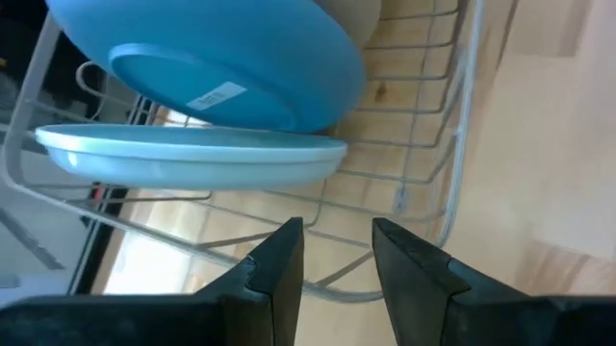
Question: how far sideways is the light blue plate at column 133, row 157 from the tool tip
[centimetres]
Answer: Left by 8.2 cm

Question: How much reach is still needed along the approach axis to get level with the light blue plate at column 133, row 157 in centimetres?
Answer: About 2.3 cm

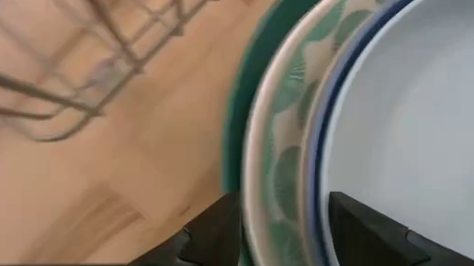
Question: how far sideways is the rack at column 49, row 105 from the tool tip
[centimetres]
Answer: Left by 12.1 cm

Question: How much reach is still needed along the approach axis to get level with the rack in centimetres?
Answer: About 5.7 cm

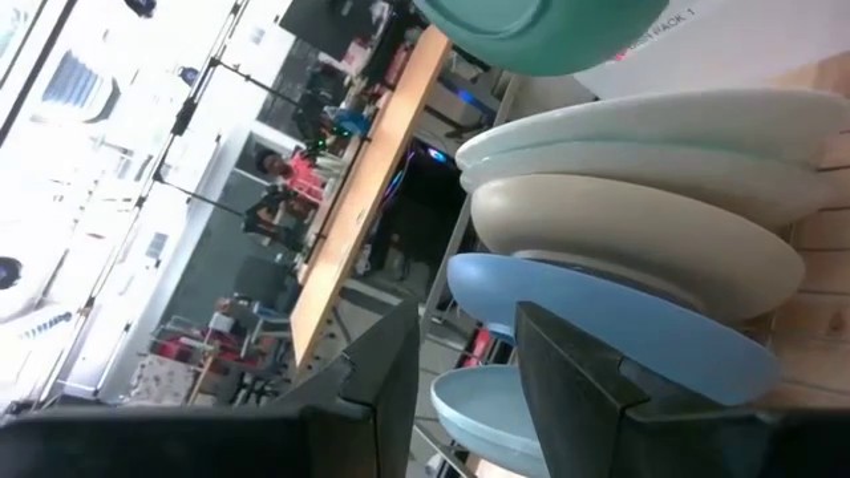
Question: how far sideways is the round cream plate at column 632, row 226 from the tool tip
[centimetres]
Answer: Right by 8.8 cm

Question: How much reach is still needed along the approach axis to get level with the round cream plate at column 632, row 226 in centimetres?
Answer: About 10.0 cm

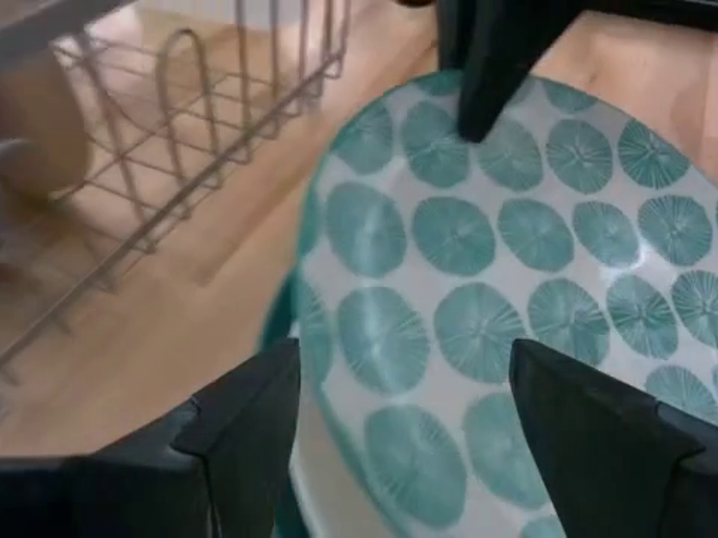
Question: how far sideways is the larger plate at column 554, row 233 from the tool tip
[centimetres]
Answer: Right by 6.6 cm

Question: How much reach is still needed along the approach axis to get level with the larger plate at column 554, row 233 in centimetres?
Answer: About 9.2 cm

